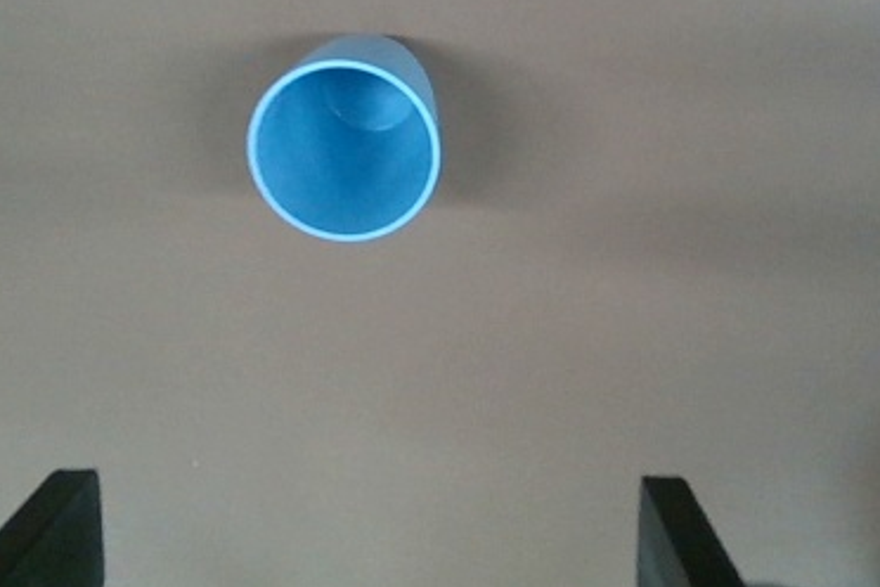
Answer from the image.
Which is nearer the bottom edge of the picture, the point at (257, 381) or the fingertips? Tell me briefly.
The fingertips are nearer the bottom of the picture than the point at (257, 381).

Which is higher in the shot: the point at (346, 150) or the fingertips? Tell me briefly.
In the shot, the point at (346, 150) appears higher than the fingertips.

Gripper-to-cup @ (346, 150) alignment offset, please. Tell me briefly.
You'd go 3.2 cm left and 3.2 cm up.

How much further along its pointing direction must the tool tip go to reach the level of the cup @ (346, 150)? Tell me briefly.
30.1 cm in the pointing direction.

